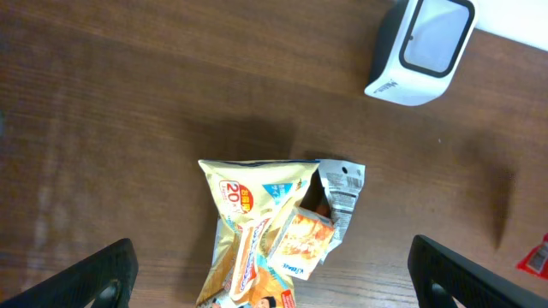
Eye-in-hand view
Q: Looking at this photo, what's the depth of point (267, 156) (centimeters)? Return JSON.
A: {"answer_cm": 35.5}
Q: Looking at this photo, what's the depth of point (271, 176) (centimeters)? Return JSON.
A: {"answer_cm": 29.3}
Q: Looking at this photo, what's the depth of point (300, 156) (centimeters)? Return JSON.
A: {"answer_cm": 36.3}
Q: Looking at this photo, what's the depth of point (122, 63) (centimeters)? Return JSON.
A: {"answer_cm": 31.8}
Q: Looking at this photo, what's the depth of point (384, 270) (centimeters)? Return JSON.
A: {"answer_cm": 39.1}
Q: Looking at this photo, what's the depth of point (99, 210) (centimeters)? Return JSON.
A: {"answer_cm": 31.4}
